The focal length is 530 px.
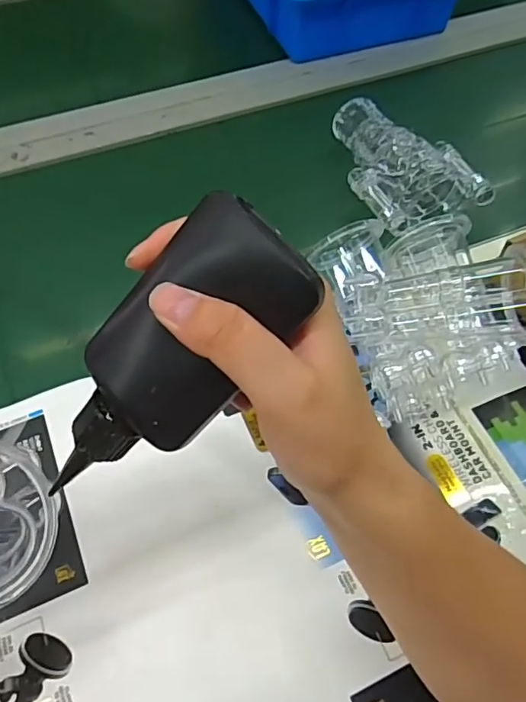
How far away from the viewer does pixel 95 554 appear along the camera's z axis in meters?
0.391

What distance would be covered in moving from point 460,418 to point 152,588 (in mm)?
285

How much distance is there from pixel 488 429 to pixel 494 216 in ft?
1.946

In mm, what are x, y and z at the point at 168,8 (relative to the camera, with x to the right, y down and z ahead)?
(-160, -584, 910)

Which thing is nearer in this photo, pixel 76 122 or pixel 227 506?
pixel 227 506

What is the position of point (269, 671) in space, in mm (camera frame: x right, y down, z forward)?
(4, 220, 367)

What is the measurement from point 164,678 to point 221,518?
0.110 m

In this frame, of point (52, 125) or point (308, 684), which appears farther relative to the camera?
point (52, 125)

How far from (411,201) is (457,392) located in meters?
0.203

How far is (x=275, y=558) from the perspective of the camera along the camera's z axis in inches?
15.53

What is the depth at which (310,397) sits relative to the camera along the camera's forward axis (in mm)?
175

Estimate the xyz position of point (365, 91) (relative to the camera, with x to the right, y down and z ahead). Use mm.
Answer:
(158, -400, 824)

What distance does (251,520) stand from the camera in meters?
0.402

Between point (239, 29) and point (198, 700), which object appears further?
point (239, 29)

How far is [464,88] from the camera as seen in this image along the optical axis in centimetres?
83.0

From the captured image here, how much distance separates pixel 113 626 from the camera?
1.211 feet

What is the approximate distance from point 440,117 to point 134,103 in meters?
0.484

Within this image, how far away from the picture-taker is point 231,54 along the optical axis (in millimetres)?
939

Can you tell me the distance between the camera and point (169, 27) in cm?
92.9

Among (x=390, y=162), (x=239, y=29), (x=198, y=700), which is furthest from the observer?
(x=239, y=29)

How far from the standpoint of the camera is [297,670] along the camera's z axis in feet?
1.198

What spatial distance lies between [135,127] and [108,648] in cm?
56.4

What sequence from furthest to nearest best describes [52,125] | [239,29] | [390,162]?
[239,29]
[52,125]
[390,162]
